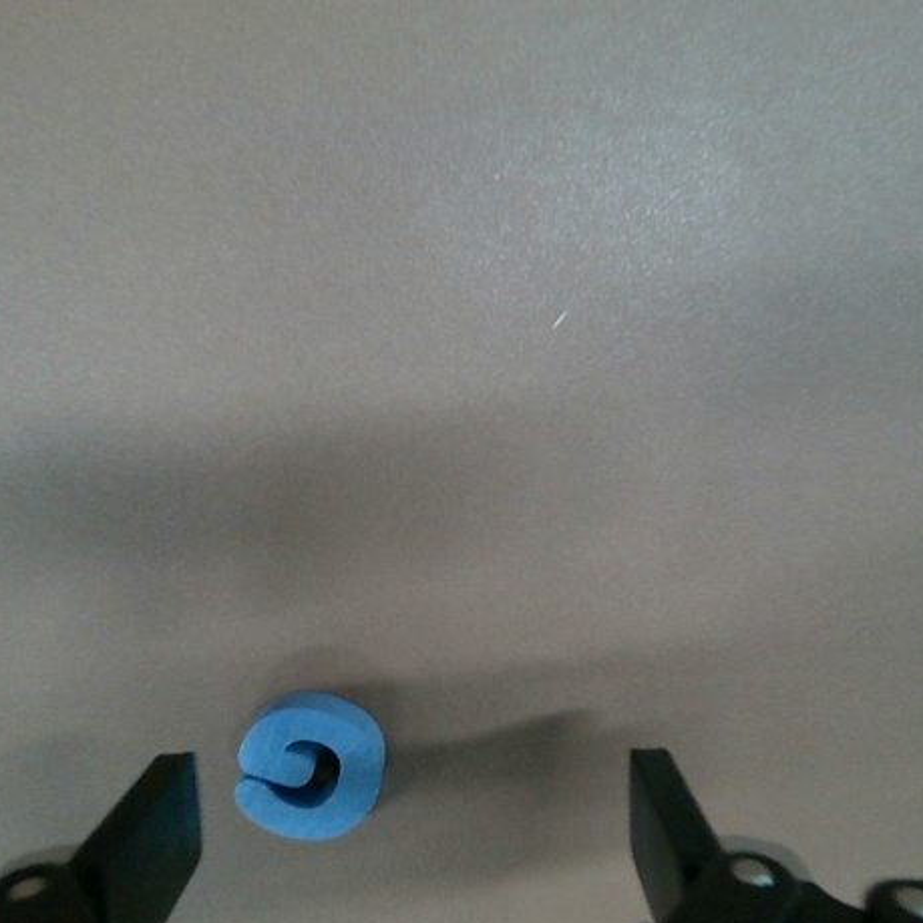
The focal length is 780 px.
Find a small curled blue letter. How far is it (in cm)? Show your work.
Location: (312, 767)
Opposite edges: (240, 766), (387, 766)
Apparent size = 387 - 240 = 147 px
True size: about 3.1 cm
Depth = focal length * true size / apparent size = 780 * 3.1 / 147 = 16.4 cm
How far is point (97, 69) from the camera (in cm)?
14.8
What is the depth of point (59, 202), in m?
0.152
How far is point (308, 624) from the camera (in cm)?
16.9
